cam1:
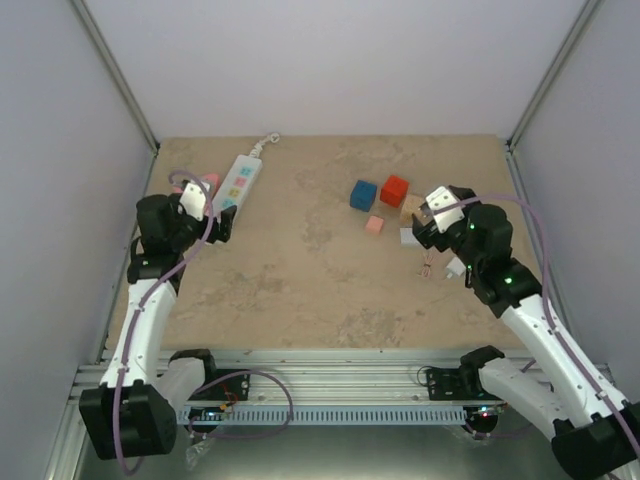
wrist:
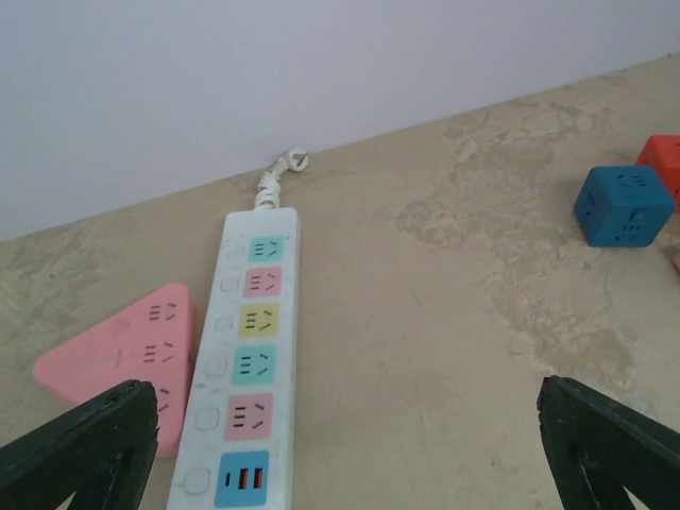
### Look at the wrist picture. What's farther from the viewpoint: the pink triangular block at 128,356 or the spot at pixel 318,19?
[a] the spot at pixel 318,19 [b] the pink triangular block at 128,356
[a]

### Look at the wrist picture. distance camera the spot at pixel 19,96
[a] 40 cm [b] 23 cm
[a]

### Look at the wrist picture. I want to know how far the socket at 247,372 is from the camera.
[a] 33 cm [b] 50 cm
[a]

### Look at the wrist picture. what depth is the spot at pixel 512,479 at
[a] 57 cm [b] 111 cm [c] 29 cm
[c]

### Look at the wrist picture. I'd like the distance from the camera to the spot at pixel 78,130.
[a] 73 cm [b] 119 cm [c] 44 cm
[c]

